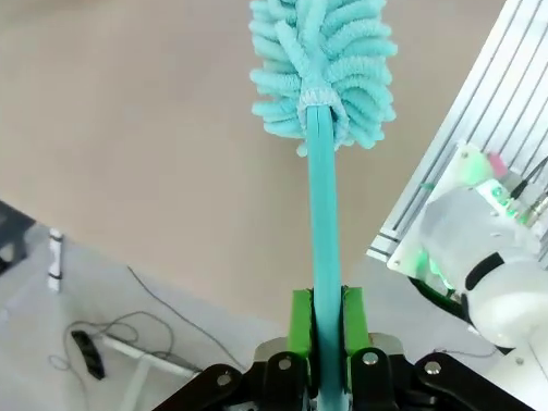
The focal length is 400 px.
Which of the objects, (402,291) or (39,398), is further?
(39,398)

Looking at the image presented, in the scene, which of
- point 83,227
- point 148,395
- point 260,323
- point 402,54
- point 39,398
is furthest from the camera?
point 39,398

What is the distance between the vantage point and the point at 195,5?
1.228 ft

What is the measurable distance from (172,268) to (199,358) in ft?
4.789

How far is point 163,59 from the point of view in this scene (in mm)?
401

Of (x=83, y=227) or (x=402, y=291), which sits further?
(x=402, y=291)

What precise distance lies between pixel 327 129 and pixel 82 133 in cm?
40.3

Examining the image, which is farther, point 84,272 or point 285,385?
point 84,272

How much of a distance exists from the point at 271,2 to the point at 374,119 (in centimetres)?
6.6

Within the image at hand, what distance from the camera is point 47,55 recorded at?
1.333 feet

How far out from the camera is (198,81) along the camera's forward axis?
40.9cm

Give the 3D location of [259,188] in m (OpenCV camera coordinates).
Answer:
(-0.016, -0.019, 0.457)

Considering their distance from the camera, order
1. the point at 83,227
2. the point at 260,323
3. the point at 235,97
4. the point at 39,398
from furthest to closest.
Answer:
the point at 39,398
the point at 260,323
the point at 83,227
the point at 235,97

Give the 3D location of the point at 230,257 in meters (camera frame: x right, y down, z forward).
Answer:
(-0.056, 0.066, 0.501)

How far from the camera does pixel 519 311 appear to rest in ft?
1.126

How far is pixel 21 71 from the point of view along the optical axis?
0.416 meters

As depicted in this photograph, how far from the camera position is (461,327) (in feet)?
4.959

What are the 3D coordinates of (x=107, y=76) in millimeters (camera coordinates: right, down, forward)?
(-194, -147, 414)

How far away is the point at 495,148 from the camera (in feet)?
1.752

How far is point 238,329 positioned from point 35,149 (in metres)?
1.388

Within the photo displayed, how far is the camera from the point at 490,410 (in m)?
0.076

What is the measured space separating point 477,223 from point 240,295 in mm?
335

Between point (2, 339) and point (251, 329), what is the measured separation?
1.751m
